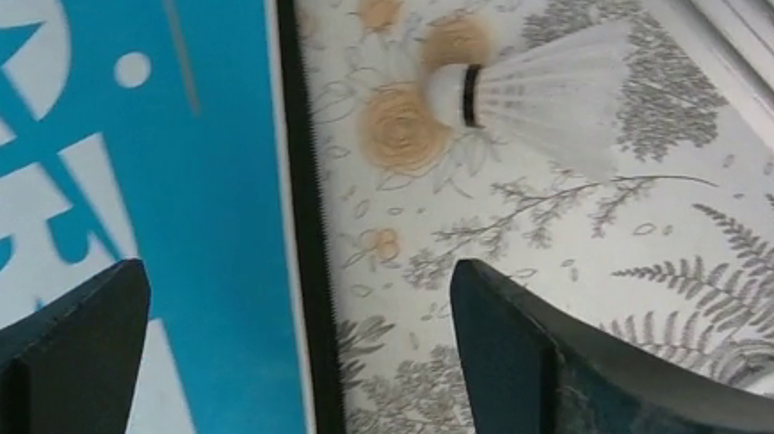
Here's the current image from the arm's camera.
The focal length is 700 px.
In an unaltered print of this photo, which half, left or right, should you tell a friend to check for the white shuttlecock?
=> Right.
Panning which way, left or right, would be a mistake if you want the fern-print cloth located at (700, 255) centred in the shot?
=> Left.
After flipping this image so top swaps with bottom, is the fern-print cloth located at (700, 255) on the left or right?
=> Right.
